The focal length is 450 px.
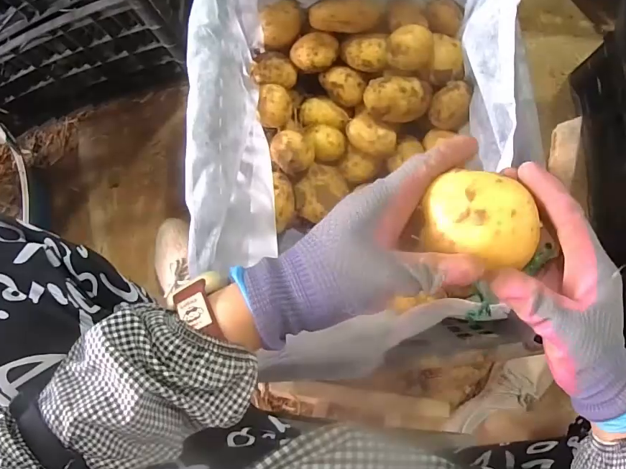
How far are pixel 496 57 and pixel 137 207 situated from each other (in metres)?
0.616

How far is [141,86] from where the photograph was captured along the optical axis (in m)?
0.723

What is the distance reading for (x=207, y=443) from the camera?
0.346 m

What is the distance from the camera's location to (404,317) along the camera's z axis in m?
0.406

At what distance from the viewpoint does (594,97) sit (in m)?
0.590

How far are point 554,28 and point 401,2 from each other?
392mm

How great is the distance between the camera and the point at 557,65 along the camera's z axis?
0.693 meters

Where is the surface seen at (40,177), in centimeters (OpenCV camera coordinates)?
(-58.7, -13.3, 80.9)

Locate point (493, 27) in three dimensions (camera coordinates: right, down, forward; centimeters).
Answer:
(18.2, -23.0, 41.5)

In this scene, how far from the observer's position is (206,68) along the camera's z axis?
427mm

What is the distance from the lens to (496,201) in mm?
241

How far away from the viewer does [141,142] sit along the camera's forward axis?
0.748m

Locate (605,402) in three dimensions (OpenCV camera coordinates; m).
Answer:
(0.187, 0.108, 0.226)

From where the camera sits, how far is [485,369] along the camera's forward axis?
0.616 meters
